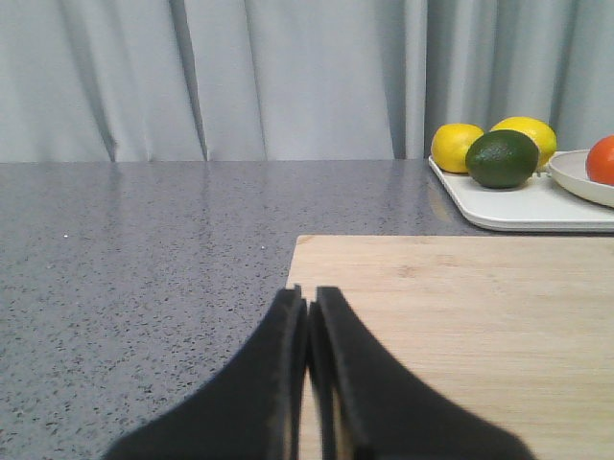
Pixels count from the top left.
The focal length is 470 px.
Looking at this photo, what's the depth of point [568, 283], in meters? 0.306 m
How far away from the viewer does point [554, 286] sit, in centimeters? 30.3 cm
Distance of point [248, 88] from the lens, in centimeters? 66.5 cm
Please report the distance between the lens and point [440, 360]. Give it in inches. 9.3 in
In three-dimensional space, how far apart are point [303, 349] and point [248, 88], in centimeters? 59.8 cm
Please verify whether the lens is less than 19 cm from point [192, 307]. No
